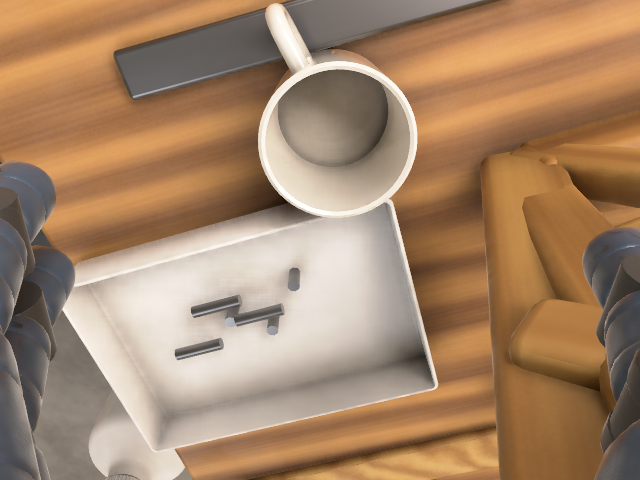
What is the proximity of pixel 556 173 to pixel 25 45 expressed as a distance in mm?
360

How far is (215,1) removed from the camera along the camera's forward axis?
0.327m

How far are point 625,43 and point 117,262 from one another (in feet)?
1.294

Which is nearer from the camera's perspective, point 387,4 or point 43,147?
point 387,4

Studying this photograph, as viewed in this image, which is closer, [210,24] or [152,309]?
[210,24]

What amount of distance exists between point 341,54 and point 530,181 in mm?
142

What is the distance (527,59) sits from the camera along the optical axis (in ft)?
1.133

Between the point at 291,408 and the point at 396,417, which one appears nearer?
the point at 291,408

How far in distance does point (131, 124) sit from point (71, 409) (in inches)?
61.22

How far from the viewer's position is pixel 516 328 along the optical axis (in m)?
0.195

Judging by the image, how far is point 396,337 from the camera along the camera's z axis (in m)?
0.445

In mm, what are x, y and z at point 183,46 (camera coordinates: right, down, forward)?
(-90, -127, 330)

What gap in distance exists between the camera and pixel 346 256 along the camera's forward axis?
0.408 metres

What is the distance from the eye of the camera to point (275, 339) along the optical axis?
0.445 m

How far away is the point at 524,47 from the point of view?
342 millimetres

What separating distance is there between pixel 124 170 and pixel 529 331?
12.12 inches

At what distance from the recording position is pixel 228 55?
33.3cm

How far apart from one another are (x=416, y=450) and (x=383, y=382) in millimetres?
111

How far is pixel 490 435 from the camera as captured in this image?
1.612ft

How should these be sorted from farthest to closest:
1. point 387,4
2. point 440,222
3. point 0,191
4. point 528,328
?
point 440,222 > point 387,4 > point 528,328 > point 0,191

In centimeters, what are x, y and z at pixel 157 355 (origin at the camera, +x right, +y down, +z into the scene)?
(-14.6, 10.4, 45.1)

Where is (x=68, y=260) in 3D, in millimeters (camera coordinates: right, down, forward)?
(-66, 5, 132)

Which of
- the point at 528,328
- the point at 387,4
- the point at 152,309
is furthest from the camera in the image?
the point at 152,309
